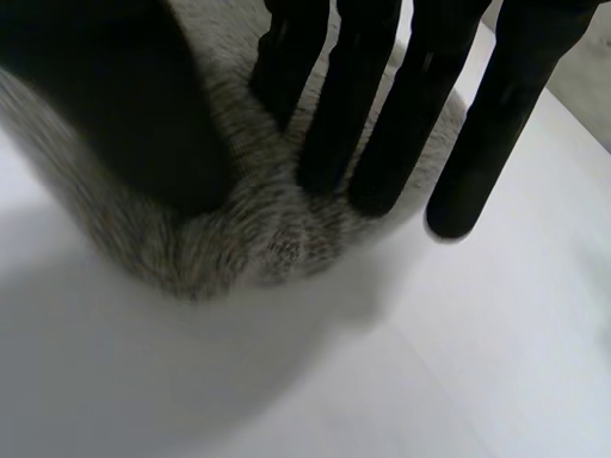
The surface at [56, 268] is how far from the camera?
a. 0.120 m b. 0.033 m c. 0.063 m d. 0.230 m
a.

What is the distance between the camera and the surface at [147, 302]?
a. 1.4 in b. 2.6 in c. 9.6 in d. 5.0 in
d.

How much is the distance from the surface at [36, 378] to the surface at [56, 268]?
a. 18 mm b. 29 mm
b.

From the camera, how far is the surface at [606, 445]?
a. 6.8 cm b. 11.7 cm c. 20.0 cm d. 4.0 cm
c.

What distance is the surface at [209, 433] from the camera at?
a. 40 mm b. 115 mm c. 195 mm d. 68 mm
b.

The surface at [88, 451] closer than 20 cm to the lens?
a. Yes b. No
a.

